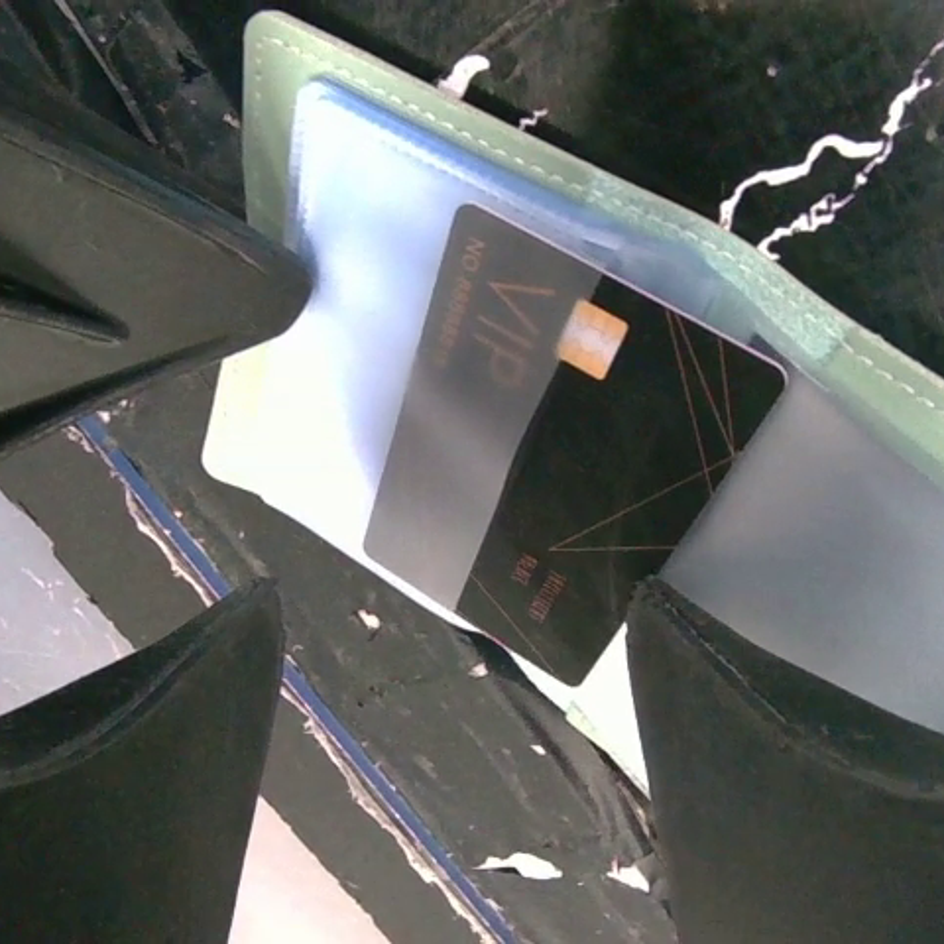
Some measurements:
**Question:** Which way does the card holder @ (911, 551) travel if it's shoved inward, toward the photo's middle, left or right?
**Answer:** left

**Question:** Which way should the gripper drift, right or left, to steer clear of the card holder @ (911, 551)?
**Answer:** left

